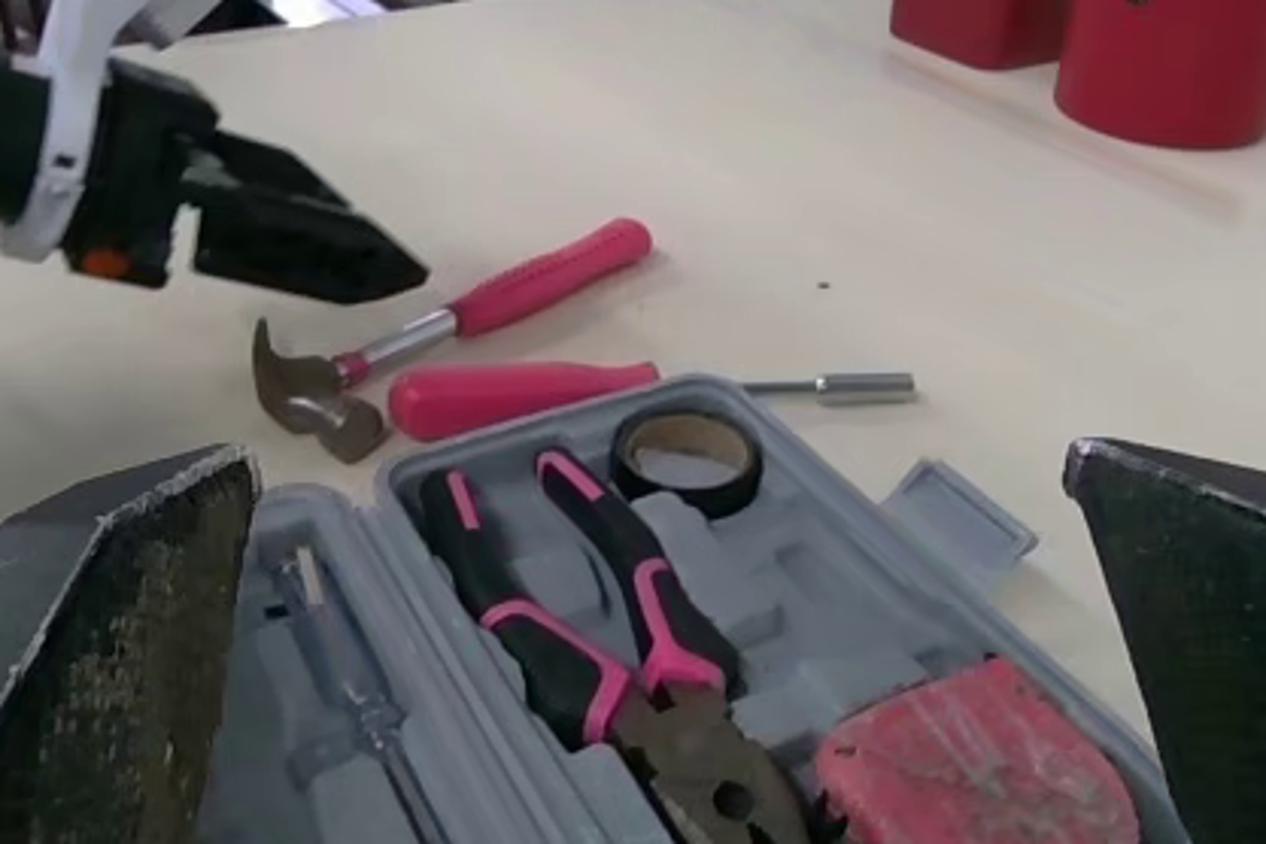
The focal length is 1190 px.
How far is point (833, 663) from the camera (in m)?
0.276
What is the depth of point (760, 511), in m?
0.327
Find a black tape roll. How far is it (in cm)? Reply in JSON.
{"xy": [702, 456], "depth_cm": 34.5}
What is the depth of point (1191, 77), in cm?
54.9
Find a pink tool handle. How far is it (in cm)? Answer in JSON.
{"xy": [444, 402], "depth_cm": 36.6}
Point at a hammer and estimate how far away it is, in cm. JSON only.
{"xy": [302, 387], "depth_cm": 38.5}
